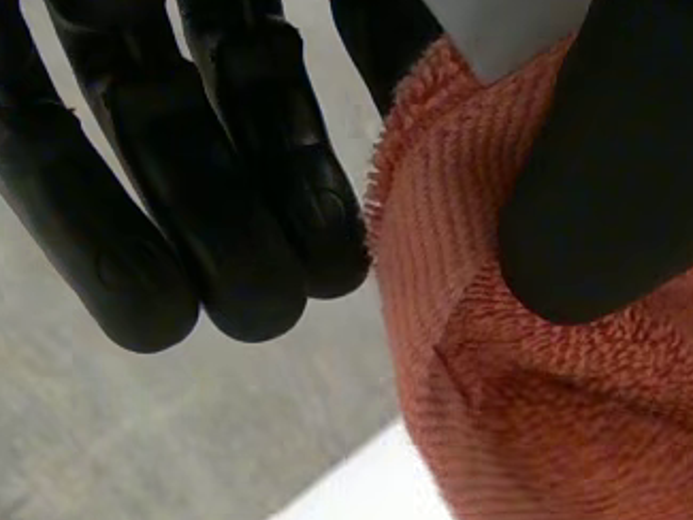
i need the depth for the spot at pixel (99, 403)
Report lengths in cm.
Approx. 61.5 cm
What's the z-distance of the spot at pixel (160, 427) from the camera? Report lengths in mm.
Approx. 628 mm
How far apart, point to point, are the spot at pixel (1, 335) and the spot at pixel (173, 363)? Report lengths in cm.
Approx. 12.3 cm
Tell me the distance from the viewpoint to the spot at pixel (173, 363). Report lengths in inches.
Approx. 24.6 in
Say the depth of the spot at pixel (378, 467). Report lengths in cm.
Approx. 63.2 cm
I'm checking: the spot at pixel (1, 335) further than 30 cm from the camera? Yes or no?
Yes
